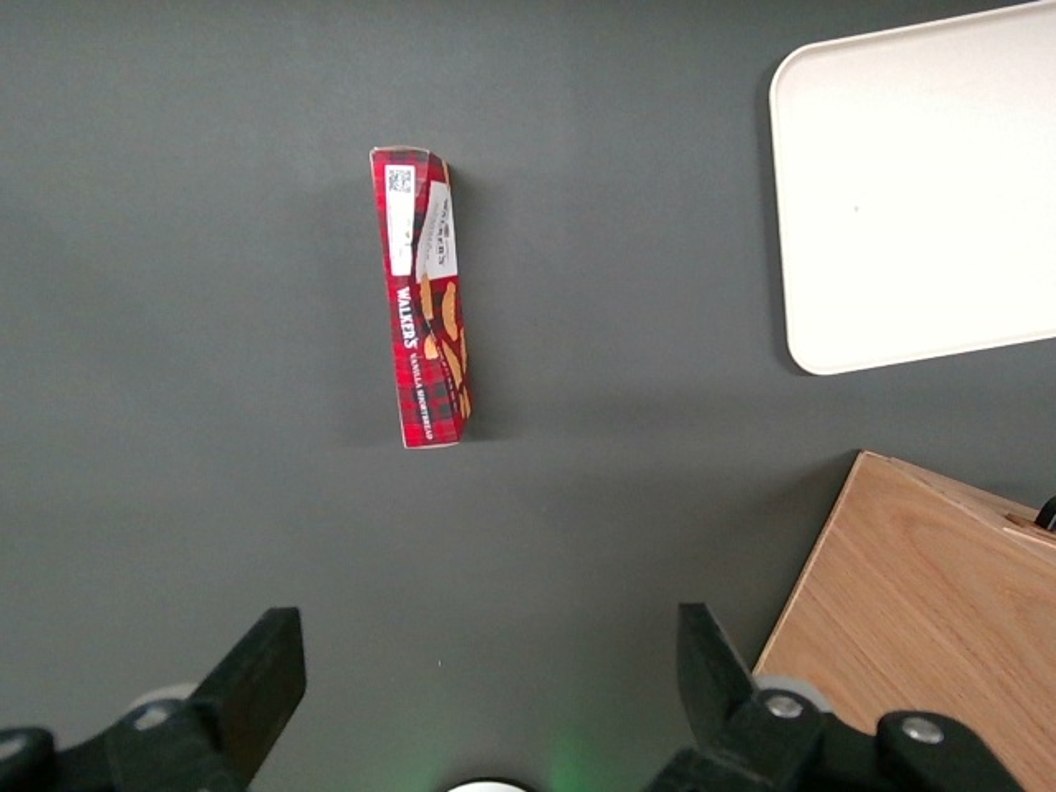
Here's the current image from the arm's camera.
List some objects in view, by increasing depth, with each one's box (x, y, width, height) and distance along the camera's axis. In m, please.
1. red Walkers cookie box: [371, 147, 101, 302], 0.428 m
2. wooden box: [756, 452, 300, 338], 0.459 m
3. white tray: [771, 2, 285, 373], 0.523 m

